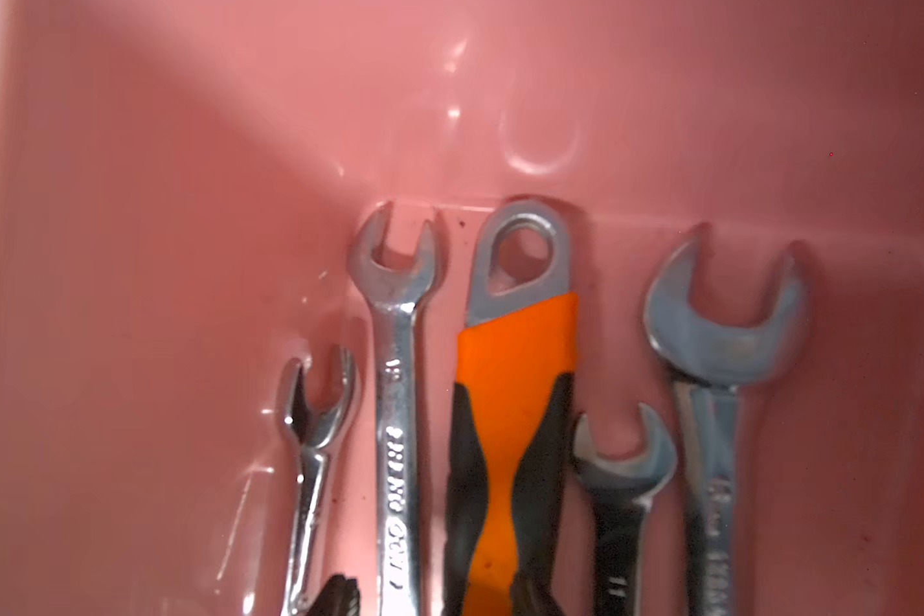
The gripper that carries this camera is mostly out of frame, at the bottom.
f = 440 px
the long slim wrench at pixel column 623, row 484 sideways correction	right by 48 millimetres
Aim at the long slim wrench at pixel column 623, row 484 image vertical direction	up
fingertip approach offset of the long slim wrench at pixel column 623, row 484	19 millimetres
